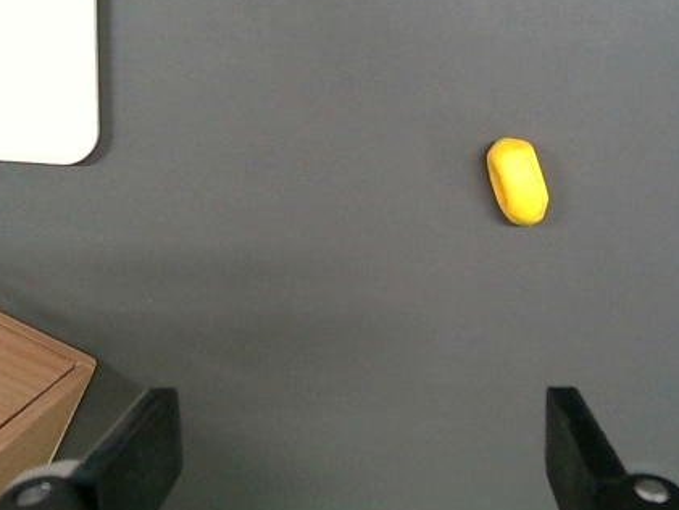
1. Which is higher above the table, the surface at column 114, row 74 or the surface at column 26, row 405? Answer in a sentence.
The surface at column 26, row 405 is higher.
